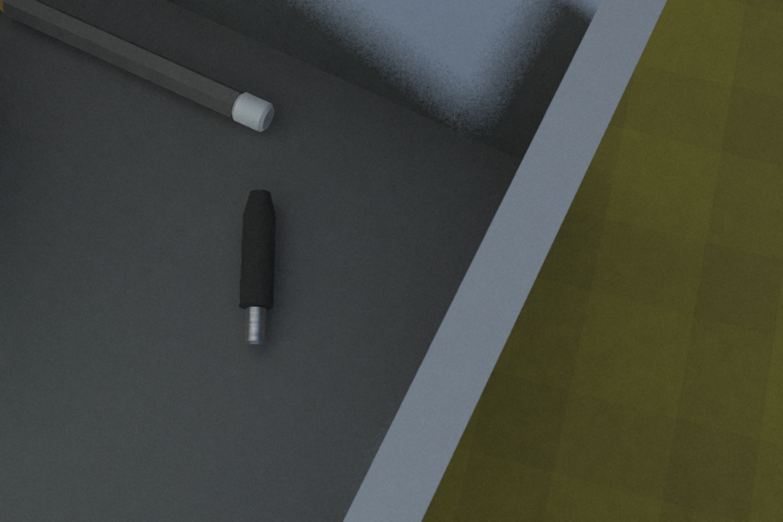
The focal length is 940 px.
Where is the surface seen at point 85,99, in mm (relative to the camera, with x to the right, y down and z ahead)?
(-91, -48, 282)

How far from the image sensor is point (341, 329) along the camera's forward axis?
26.1 centimetres

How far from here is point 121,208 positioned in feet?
0.89

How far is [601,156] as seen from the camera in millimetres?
281

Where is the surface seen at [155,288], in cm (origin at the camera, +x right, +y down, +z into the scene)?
(-6.6, 0.8, 26.4)

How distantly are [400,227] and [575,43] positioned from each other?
8.0 cm

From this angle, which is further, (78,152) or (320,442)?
(78,152)

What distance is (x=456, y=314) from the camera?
14.1 centimetres

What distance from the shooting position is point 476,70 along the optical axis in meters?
0.24

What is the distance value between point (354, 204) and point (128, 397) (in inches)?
3.23

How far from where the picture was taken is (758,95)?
28.7 cm

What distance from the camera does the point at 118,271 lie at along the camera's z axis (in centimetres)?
26.5

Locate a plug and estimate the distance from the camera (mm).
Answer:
(257, 264), 256 mm

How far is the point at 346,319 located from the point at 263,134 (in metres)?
0.06

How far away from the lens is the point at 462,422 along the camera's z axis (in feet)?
0.45

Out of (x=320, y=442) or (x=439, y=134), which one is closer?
(x=320, y=442)

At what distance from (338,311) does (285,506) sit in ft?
0.18

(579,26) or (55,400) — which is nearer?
(579,26)
